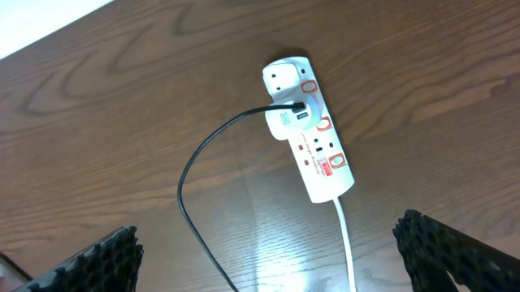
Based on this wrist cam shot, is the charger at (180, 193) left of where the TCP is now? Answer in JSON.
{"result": true}
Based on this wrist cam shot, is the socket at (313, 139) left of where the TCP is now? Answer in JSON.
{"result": false}
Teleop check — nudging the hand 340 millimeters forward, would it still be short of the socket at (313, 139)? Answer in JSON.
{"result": false}
